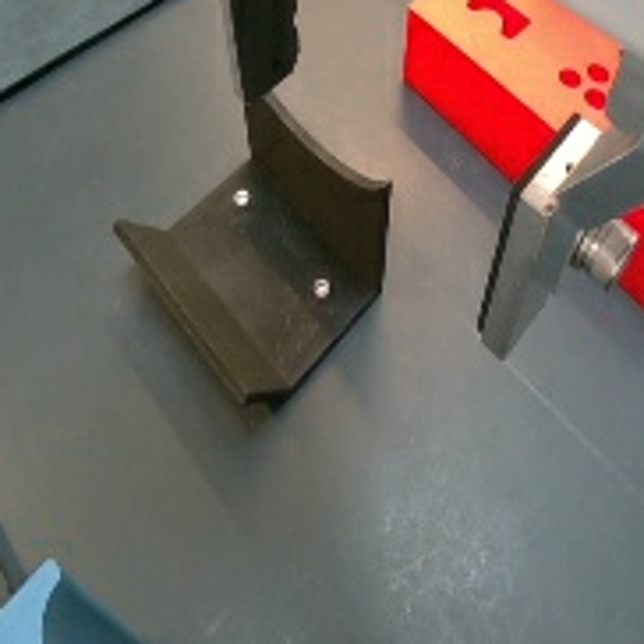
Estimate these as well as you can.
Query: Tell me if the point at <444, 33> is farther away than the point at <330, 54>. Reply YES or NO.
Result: NO
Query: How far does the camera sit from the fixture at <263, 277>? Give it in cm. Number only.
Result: 34.0
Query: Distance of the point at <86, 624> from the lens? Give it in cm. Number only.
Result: 21.1
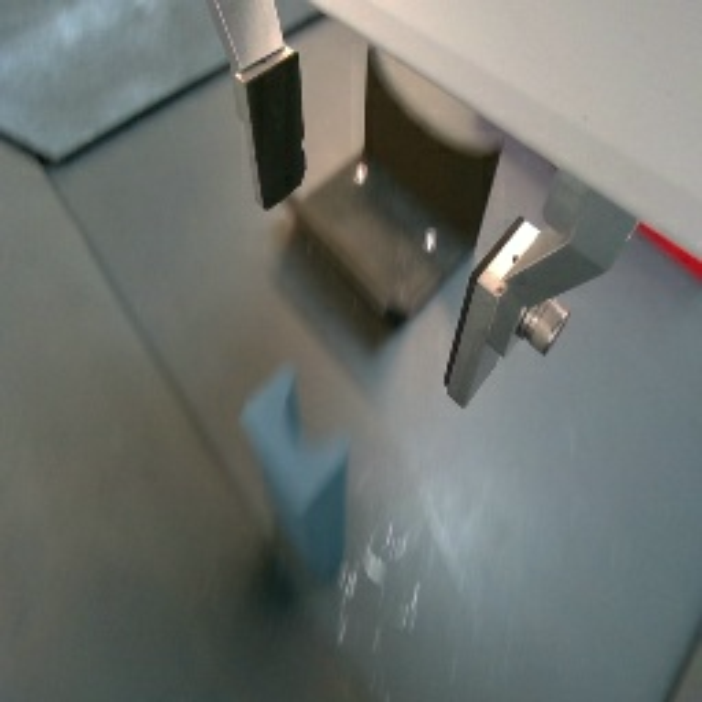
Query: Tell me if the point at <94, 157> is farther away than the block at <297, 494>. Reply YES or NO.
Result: YES
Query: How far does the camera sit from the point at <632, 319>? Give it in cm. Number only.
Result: 30.5
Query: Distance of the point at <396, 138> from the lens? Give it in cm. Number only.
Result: 33.5
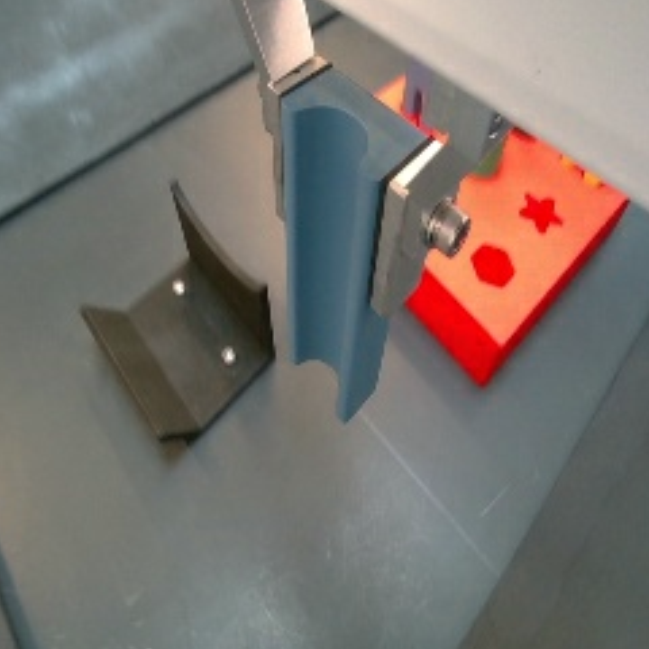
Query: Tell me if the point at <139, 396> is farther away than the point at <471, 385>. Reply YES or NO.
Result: NO
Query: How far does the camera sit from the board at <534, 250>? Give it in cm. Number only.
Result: 35.2
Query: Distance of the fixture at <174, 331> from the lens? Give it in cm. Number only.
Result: 36.4
